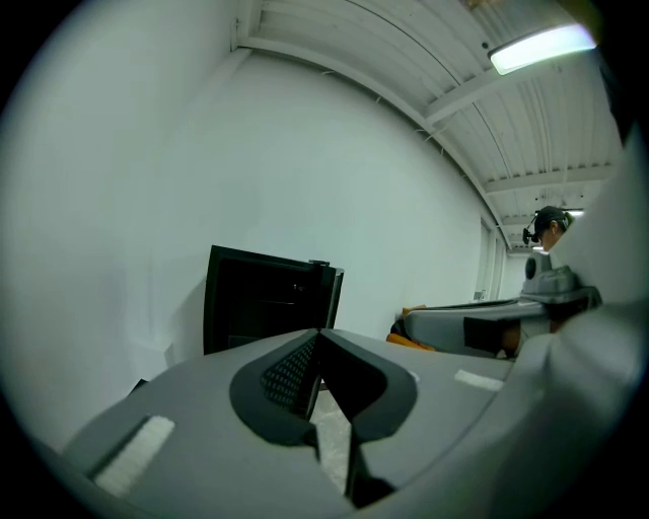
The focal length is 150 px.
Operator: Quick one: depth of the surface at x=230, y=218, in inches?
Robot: 29.1in
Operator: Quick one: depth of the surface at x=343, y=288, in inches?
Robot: 40.2in
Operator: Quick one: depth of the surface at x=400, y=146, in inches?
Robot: 47.6in
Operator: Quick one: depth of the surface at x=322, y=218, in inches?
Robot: 37.3in
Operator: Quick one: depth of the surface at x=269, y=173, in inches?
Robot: 31.7in
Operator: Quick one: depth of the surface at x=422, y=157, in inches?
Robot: 52.9in
